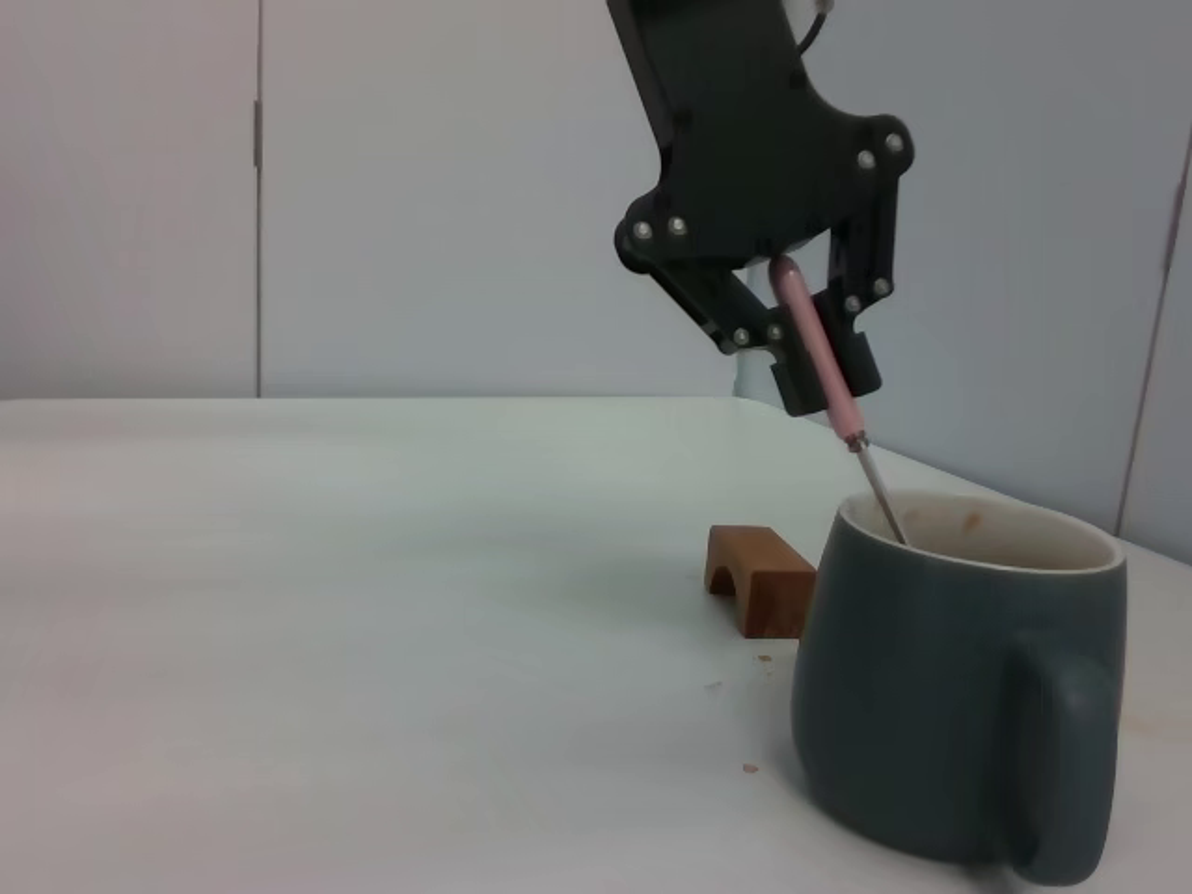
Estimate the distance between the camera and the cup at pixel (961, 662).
Roughly 29.4 centimetres.
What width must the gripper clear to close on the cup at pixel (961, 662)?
Roughly 8.7 centimetres.
